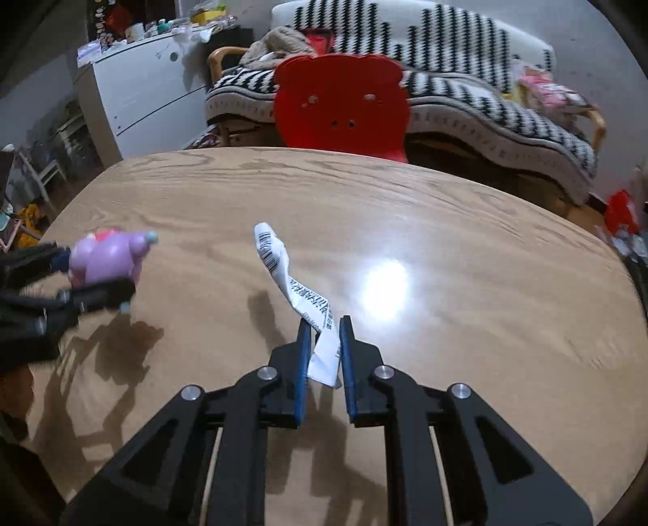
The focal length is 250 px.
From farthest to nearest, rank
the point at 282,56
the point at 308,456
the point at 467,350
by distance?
the point at 282,56 → the point at 467,350 → the point at 308,456

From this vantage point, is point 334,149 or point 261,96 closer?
point 334,149

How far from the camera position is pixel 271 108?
76.3 cm

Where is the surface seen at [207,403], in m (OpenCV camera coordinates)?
(-0.038, 0.044, 0.065)

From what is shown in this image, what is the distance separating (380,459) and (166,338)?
0.554 feet

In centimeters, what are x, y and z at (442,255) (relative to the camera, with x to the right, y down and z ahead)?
(9.9, -0.9, 19.5)

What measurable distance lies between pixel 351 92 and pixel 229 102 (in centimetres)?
58.3

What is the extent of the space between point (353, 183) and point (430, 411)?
0.786ft

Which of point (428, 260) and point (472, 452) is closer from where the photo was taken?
point (472, 452)

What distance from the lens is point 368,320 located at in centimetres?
16.3

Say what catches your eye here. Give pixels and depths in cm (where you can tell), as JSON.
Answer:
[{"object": "crumpled white paper receipt", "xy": [299, 292], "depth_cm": 12.3}, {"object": "white cabinet", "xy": [137, 94]}]

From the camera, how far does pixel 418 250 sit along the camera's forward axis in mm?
199

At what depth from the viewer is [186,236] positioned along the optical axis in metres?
0.22

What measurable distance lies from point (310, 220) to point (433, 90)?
71.2cm

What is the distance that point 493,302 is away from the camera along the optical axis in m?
0.16

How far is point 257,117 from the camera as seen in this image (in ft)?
2.66

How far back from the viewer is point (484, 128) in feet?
1.84

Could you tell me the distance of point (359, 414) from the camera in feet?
0.21
